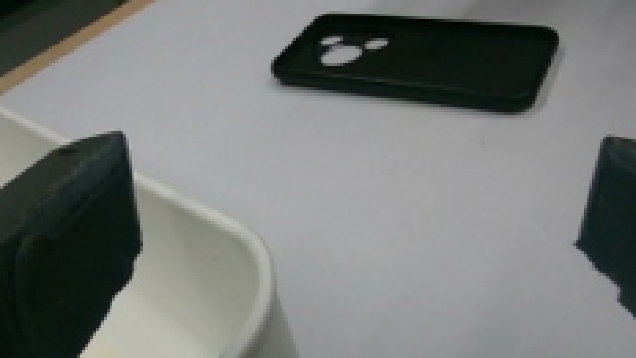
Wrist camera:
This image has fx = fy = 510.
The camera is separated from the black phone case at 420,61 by 318 millimeters.
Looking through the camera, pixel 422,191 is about 238 millimeters away.
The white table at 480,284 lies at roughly 195 millimeters from the camera.
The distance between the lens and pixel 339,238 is 228 millimeters.
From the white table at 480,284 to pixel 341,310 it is 55 millimeters.
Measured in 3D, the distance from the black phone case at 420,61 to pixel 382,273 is 161 millimeters.
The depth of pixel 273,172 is 272 millimeters.
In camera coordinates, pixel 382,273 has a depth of 209 millimeters.
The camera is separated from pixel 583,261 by 193 millimeters.
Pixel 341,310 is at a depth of 200 millimeters.
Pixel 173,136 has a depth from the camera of 322 millimeters.
